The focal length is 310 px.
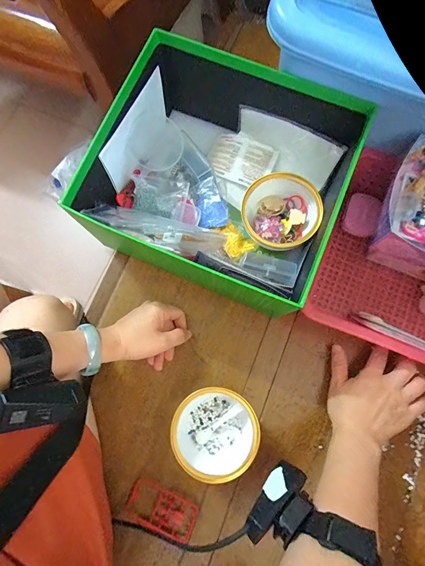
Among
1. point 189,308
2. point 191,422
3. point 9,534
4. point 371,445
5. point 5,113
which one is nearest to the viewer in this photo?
point 9,534

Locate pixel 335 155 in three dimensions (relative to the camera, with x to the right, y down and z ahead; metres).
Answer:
(0.164, -0.169, 0.415)

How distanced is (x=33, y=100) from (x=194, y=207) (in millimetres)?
896

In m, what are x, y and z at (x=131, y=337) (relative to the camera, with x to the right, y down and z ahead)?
(-0.096, 0.064, 0.368)

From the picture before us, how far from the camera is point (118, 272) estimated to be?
1.516 feet

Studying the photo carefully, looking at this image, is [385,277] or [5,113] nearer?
[385,277]

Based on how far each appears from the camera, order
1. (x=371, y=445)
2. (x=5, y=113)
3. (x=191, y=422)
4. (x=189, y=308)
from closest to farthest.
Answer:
(x=371, y=445), (x=191, y=422), (x=189, y=308), (x=5, y=113)

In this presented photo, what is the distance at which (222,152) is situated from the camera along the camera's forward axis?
1.514 feet

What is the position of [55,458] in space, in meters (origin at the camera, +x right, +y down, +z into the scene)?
(-0.159, 0.178, 0.315)

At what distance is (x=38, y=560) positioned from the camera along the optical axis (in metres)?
0.27

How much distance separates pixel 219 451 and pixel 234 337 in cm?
14.3

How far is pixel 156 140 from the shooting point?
45.3 cm

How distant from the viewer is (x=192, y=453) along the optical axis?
392 mm

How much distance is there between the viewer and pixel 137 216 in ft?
1.24

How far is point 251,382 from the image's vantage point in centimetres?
42.0

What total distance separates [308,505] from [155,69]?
0.51 metres

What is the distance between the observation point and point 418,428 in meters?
0.40

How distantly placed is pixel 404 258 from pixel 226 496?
360mm

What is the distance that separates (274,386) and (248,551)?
198 mm

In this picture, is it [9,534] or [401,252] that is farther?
[401,252]

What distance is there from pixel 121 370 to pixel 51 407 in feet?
0.51

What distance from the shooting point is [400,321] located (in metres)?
0.43

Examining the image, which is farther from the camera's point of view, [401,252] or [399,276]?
[399,276]
